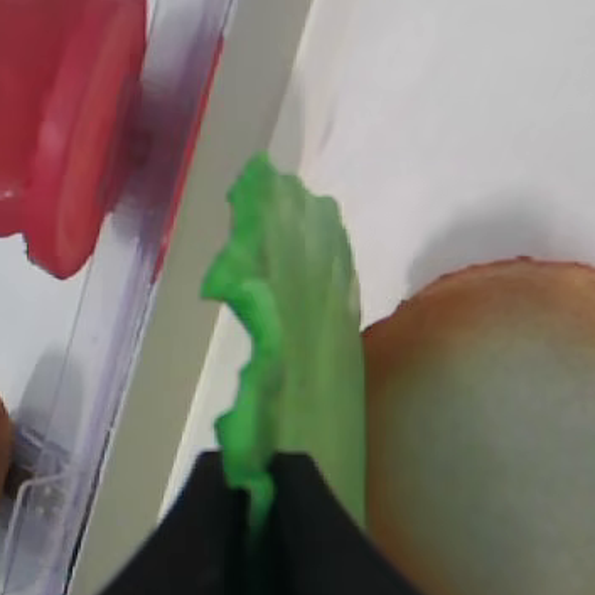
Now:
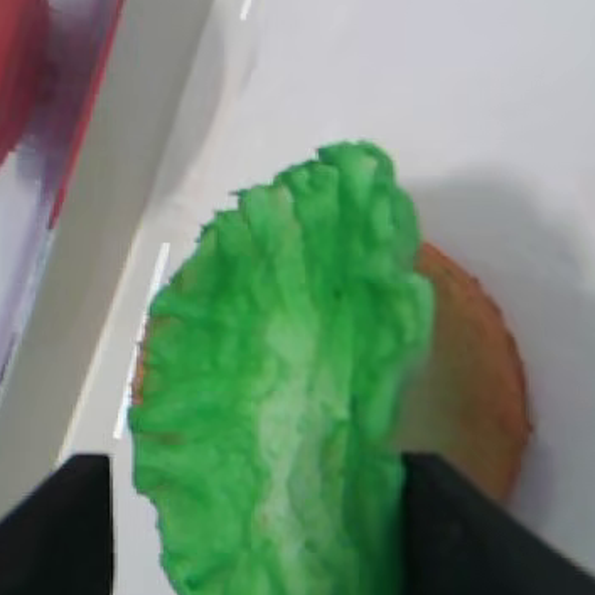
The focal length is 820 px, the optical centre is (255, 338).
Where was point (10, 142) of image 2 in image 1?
[112, 203]
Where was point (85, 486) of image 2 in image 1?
on the gripper
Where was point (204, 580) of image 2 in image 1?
moved
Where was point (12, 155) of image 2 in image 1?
[110, 215]
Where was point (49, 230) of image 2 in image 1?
[152, 283]
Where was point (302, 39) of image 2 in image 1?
[380, 93]
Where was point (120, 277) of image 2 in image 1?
[217, 321]
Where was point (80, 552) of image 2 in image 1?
on the gripper
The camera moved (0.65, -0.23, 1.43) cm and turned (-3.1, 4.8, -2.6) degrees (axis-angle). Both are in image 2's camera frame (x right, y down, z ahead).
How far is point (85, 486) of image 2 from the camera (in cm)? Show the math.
Same point in image 1: it moves with the camera, so can't triangulate
Estimated depth ≈ 10.5 cm
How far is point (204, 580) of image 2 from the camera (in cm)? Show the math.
Same point in image 1: it moved, so can't triangulate
Estimated depth ≈ 11.8 cm
